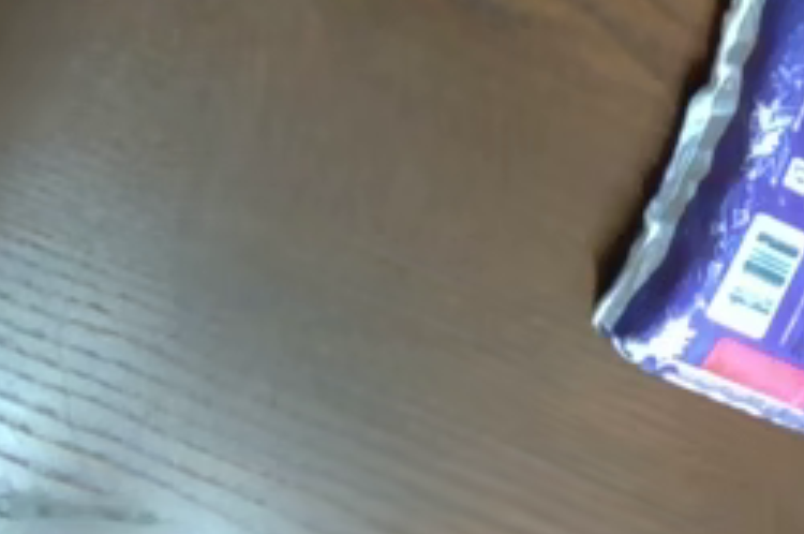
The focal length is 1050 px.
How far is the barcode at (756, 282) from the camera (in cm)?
29.8
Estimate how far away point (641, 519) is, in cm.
36.0
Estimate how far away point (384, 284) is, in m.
0.328
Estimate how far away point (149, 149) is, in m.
0.306
